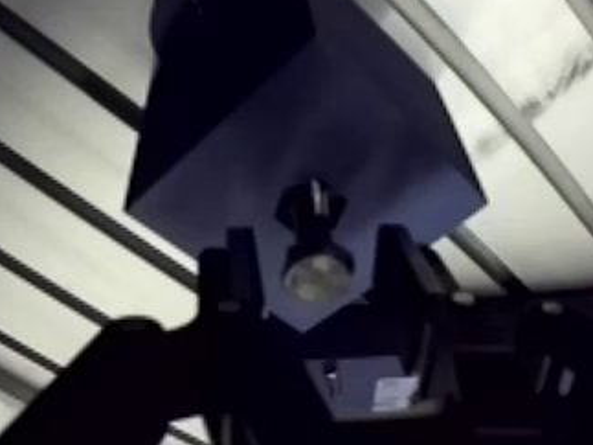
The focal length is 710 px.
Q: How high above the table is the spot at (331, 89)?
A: 7.0 cm.
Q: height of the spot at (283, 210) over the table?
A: 7.3 cm.
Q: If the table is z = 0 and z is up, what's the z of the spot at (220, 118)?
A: 6.9 cm.
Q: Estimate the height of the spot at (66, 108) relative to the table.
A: 0.0 cm.
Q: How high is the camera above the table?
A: 22.3 cm.
